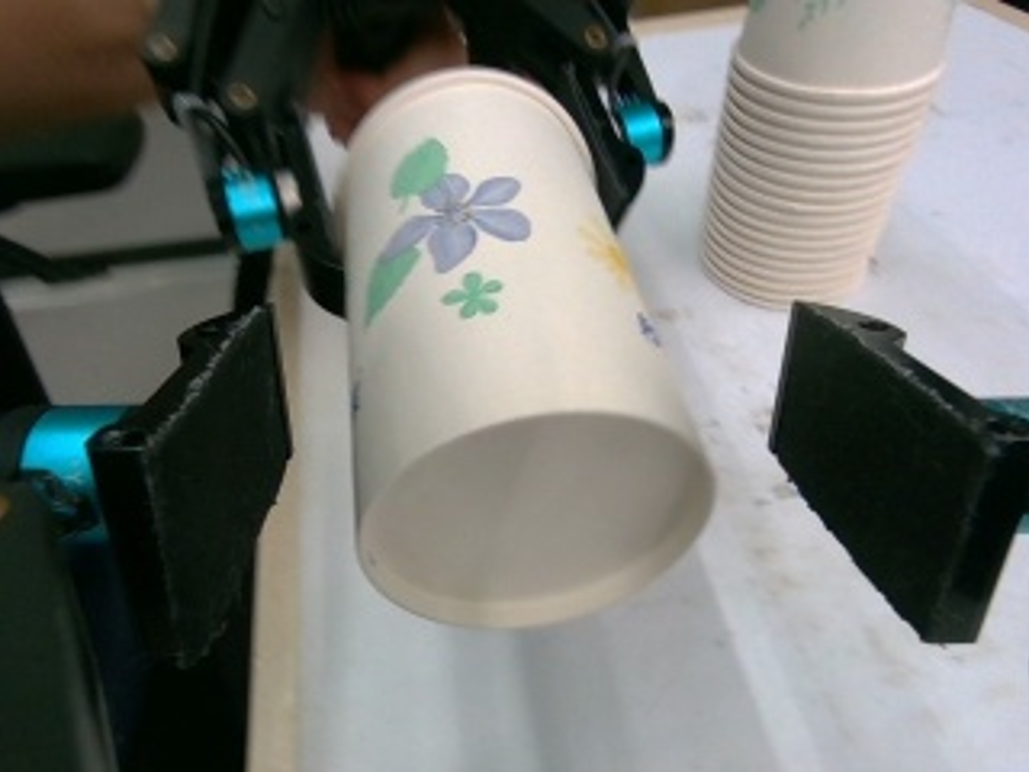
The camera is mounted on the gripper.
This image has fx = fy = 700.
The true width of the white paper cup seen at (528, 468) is 5 cm.
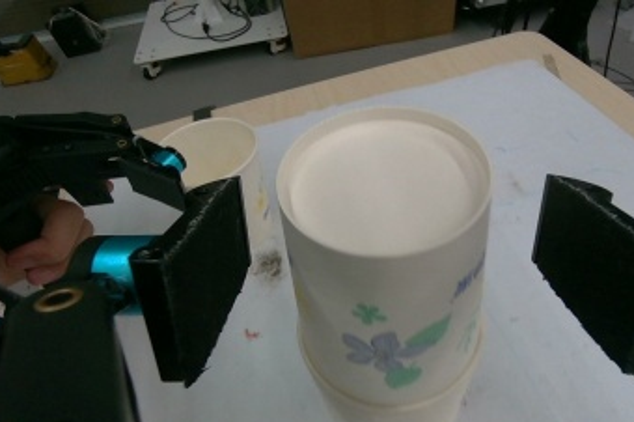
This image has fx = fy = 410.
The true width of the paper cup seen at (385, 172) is 5 cm.
